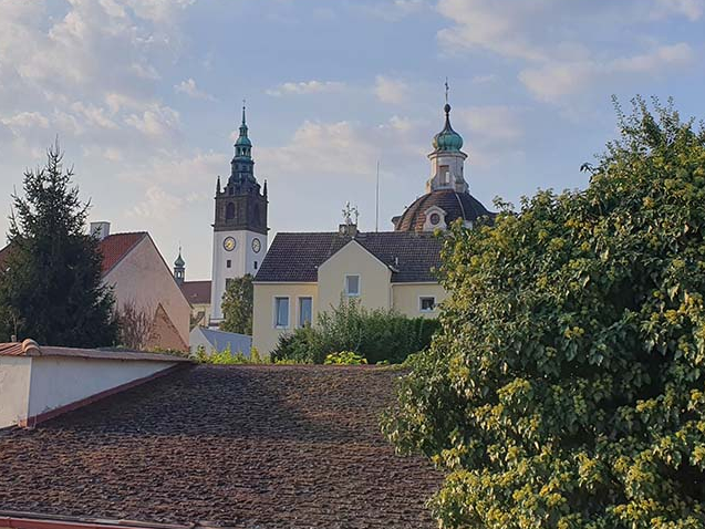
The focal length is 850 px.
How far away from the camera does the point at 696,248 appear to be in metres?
5.90

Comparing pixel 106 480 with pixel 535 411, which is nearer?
pixel 535 411

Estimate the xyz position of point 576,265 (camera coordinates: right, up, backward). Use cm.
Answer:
(162, 0, -613)

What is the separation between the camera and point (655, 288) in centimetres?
600

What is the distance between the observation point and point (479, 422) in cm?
646

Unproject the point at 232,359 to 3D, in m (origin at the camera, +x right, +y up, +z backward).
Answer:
(-2.66, -2.11, -18.98)

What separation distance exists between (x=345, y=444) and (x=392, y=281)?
77.2 ft

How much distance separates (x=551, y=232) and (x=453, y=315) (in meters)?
1.11

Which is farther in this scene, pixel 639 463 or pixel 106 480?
pixel 106 480

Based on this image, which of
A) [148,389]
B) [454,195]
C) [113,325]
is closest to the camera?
[148,389]

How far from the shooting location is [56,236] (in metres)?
21.2

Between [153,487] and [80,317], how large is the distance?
13222 mm

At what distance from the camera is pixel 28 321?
2055 centimetres

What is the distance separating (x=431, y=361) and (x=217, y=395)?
6088mm

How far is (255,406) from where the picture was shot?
1198 cm

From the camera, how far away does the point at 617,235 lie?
626 centimetres

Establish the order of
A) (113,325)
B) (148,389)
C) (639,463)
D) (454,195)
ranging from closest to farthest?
1. (639,463)
2. (148,389)
3. (113,325)
4. (454,195)

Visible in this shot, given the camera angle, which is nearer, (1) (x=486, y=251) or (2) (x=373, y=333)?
(1) (x=486, y=251)

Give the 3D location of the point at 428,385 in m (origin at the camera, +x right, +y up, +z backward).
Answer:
(0.62, -0.98, -6.86)

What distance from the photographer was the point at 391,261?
1353 inches

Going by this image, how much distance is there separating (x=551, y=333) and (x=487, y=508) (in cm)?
132

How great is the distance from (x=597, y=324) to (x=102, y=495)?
17.1 feet

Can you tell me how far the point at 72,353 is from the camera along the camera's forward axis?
1188 cm
